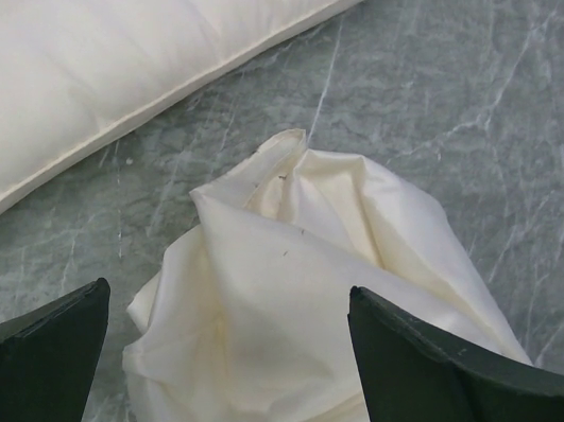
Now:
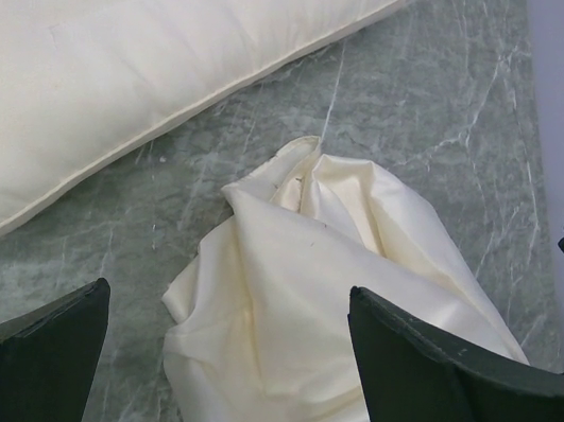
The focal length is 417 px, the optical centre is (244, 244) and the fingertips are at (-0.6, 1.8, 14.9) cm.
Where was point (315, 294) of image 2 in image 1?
[288, 308]
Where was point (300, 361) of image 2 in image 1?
[270, 380]
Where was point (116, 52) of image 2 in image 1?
[47, 54]
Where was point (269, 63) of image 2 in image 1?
[238, 52]
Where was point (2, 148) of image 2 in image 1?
out of view
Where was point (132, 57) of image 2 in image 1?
[66, 59]
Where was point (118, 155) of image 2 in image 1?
[67, 163]
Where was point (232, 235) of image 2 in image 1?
[201, 243]
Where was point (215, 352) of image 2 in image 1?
[178, 370]
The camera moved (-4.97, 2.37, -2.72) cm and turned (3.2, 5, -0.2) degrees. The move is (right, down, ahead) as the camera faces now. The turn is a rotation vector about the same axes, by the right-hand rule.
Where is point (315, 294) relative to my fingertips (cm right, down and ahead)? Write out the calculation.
Match in image 1: (288, 308)
Lens distortion: small
Without the rotation = (288, 308) rotated by (-3.2, -5, 0.2) degrees = (251, 332)
Parallax in x = 251 - 315 = -64 px
Pixels from centre = 251 - 244 = 7 px
Depth = (focal length * move right - pixels from centre * move ahead) / parallax = (417 * (-4.97) - 7 * (-2.72)) / (-64) = (-2072.49 - (-19.04)) / (-64) = -2053.45 / (-64) = 32.1 cm
Right of the camera = (x - centre x) * depth / focal length = (315 - 244) * 32.1 / 417 = 5.5 cm
Down from the camera = (y - centre y) * depth / focal length = (294 - 244) * 32.1 / 417 = 3.8 cm
From the fingertips = (right, down, depth) - fingertips = (5.5, 3.8, 32.1) - (-0.6, 1.8, 14.9) = (6.1, 2.0, 17.2) cm
Between the fingers? no
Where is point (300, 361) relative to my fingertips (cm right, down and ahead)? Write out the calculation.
Match in image 1: (270, 380)
Lens distortion: small
Without the rotation = (270, 380) rotated by (-3.2, -5, 0.2) degrees = (233, 406)
Parallax in x = 233 - 300 = -67 px
Pixels from centre = 233 - 244 = -11 px
Depth = (focal length * move right - pixels from centre * move ahead) / parallax = (417 * (-4.97) - (-11) * (-2.72)) / (-67) = (-2072.49 - 29.92) / (-67) = -2102.41 / (-67) = 31.4 cm
Right of the camera = (x - centre x) * depth / focal length = (300 - 244) * 31.4 / 417 = 4.2 cm
Down from the camera = (y - centre y) * depth / focal length = (361 - 244) * 31.4 / 417 = 8.8 cm
From the fingertips = (right, down, depth) - fingertips = (4.2, 8.8, 31.4) - (-0.6, 1.8, 14.9) = (4.8, 7.0, 16.5) cm
Between the fingers? no
